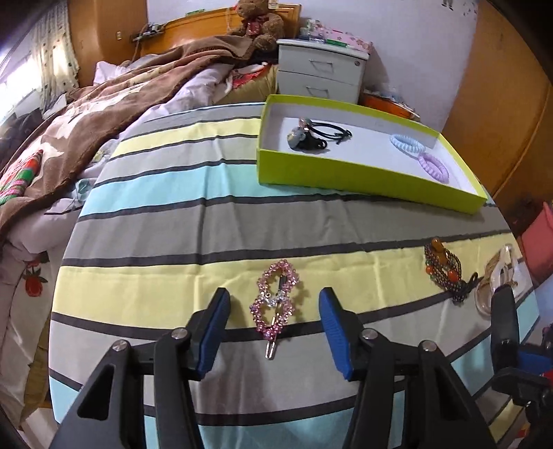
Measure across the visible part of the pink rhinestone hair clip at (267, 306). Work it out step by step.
True size ≈ 2.4 cm
Edges: (253, 302), (292, 313)
Apparent size = √((292 - 253)² + (313 - 302)²) = 41 px
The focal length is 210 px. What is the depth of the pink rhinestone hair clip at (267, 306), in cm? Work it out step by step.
Depth = focal length · true size / apparent size = 210 · 2.4 / 41 = 12.3 cm
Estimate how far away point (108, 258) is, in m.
0.132
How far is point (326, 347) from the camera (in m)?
0.110
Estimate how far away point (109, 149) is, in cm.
32.2
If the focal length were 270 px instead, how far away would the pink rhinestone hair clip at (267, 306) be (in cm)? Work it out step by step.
Depth = focal length · true size / apparent size = 270 · 2.4 / 41 = 15.8 cm
